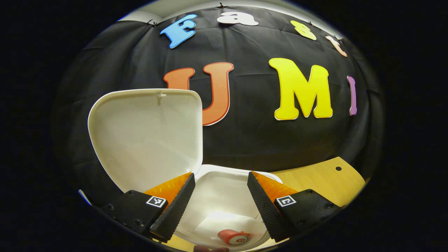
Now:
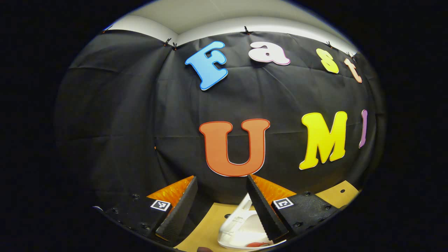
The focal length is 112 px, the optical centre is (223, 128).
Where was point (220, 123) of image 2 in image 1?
[183, 69]
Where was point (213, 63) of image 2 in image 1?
[184, 29]
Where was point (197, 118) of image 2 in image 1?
[162, 70]
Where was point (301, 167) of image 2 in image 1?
[277, 116]
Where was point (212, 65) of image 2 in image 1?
[182, 30]
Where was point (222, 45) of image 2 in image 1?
[194, 16]
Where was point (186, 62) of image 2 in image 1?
[161, 32]
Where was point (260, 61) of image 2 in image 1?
[227, 23]
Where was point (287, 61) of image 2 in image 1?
[256, 23]
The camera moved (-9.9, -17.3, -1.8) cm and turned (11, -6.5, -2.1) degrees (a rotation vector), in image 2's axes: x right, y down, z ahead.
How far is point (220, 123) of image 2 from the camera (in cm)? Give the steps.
Same point in image 1: (183, 69)
Lens distortion: too large to triangulate
Depth: about 46.9 cm
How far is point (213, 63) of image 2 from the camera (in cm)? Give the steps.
Same point in image 1: (184, 29)
Lens distortion: too large to triangulate
Depth: about 48.8 cm
